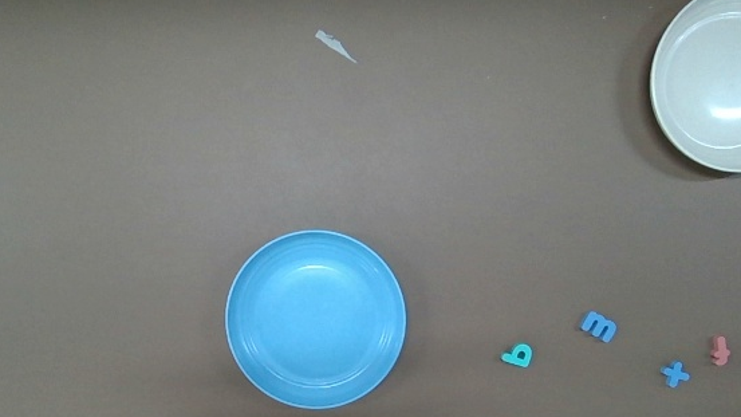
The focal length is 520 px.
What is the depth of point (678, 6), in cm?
56.0
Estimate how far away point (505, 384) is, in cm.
59.5
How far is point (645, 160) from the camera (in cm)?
57.3
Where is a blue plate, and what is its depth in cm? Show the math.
Position in the image: (315, 318)
Edges: (225, 319), (405, 319)
Size in pixels = 405 - 225 = 180 px
Real size: about 19.7 cm
Distance from the camera = focal length * real size / size in pixels = 520 * 19.7 / 180 = 56.9 cm
